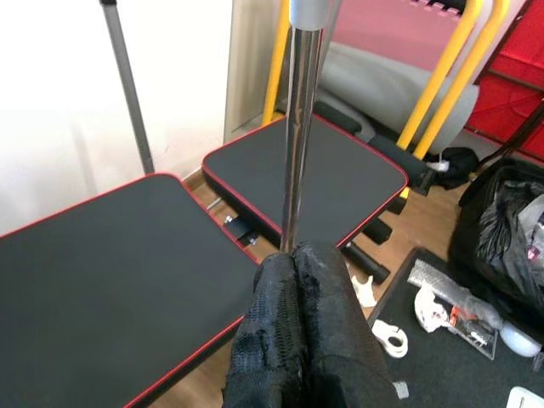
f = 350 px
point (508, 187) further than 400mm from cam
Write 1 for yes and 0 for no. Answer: 1
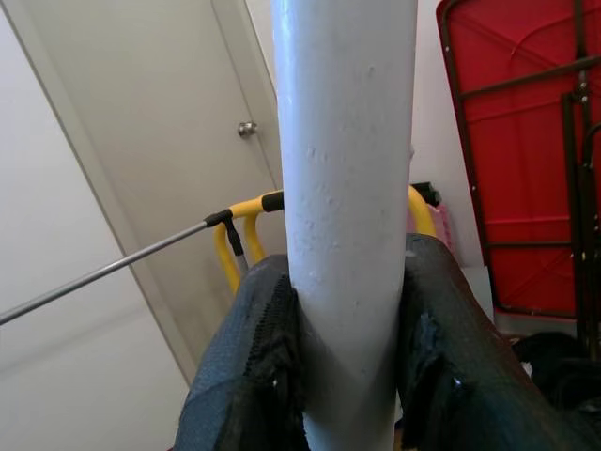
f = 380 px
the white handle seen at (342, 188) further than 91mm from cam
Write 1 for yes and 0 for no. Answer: 0
